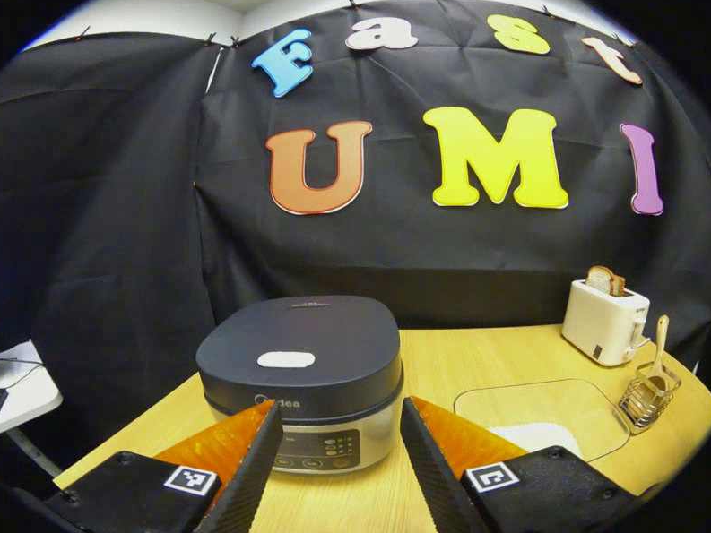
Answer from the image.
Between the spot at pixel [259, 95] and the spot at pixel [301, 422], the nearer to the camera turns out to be the spot at pixel [301, 422].
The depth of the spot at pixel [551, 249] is 55 centimetres.
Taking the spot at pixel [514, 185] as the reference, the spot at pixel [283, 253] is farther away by 19 centimetres.
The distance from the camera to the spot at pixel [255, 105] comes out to 77 centimetres.
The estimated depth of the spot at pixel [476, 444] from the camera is 8 centimetres.
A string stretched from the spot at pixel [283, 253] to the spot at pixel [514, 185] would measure 61 centimetres.
